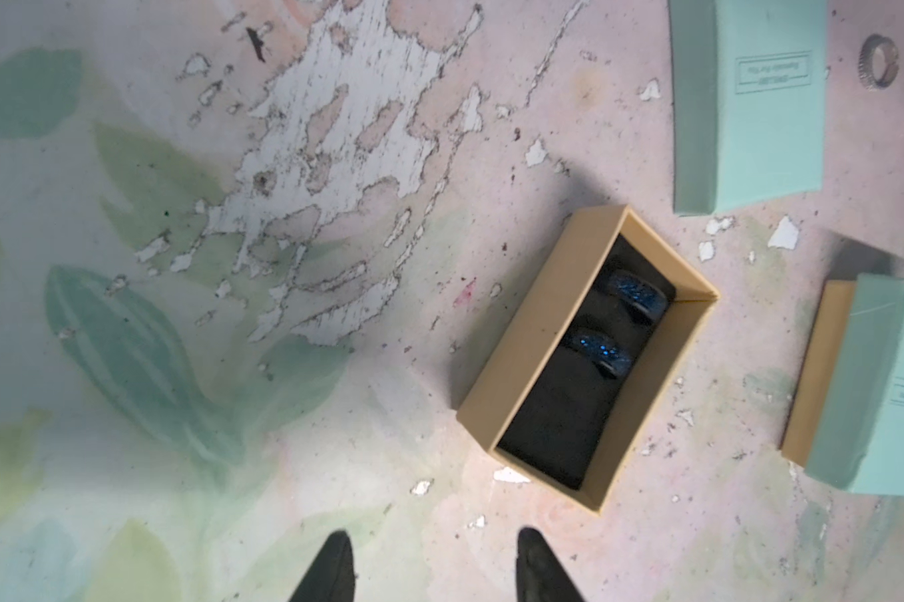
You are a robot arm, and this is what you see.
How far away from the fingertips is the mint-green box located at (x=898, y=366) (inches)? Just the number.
7.4
